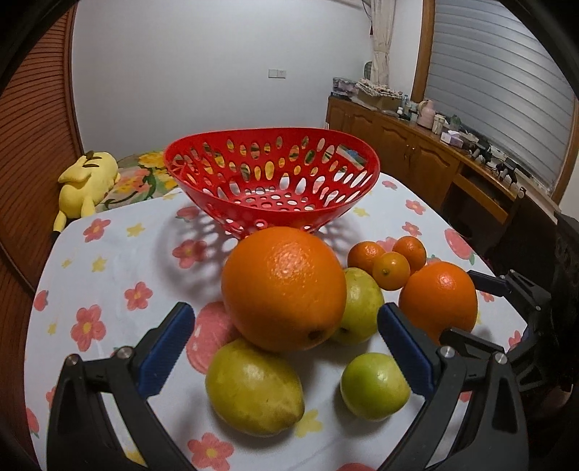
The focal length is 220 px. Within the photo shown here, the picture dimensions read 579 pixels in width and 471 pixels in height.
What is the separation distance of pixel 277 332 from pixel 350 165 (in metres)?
0.254

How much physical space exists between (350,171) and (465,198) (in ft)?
5.292

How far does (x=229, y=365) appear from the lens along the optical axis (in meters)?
0.111

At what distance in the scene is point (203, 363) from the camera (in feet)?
0.509

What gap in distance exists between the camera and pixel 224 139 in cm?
30.7

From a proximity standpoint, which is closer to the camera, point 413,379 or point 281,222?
point 413,379

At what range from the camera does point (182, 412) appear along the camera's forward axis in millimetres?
120

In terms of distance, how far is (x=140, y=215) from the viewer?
28.4 cm

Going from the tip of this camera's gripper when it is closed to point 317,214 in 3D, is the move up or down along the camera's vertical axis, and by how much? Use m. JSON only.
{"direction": "up", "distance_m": 0.055}

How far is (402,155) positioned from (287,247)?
5.446 ft

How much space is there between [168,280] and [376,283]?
20.7 cm

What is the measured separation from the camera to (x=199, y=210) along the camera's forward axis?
304 millimetres

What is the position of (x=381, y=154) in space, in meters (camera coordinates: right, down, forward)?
(0.771, -0.691, 1.594)

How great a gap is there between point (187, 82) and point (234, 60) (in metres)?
0.451

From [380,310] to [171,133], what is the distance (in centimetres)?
217.3

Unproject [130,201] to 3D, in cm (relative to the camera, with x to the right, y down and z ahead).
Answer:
(-65.3, -16.2, 75.0)

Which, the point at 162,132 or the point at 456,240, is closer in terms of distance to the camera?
the point at 456,240

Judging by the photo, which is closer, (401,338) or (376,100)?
(401,338)

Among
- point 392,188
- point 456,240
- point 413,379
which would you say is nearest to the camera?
point 413,379

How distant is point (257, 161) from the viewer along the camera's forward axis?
0.340m

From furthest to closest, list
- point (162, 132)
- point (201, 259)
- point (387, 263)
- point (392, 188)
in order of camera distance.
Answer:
point (162, 132)
point (392, 188)
point (201, 259)
point (387, 263)

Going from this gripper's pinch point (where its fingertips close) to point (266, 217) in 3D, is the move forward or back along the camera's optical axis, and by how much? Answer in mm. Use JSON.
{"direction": "forward", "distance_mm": 41}

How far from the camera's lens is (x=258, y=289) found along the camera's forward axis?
0.106 m

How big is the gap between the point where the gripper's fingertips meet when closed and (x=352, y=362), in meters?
0.072

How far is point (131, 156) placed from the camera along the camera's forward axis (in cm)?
102.4

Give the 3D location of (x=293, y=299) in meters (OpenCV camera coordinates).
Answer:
(0.003, 0.028, 0.102)

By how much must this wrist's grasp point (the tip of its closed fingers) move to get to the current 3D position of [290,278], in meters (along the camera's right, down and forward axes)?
(0.002, -0.016, -0.024)
